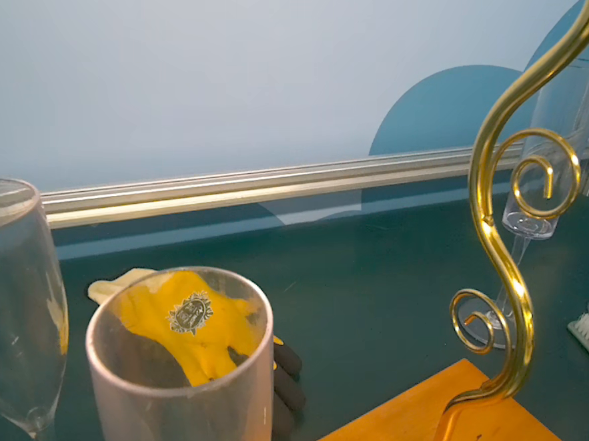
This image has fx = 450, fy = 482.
What's the difference between how far the spot at 9,168 is and how far the spot at 587,78 is from the camera? (in m)
Answer: about 0.134 m
Which is nearer in depth, the spot at 448,52 or the spot at 37,71?
Answer: the spot at 37,71
Which one is farther, camera-wise: the spot at 565,296 or the spot at 499,426?
Answer: the spot at 565,296
How far from the spot at 587,78 is the spot at 37,71? (in m)
Answer: about 0.473 m
Estimate the distance that separates the spot at 9,168 and the spot at 499,426. (in m)
Answer: about 0.499 m
How far does the spot at 313,131 lie from the point of view of this shot? (in m)
Answer: about 0.571 m
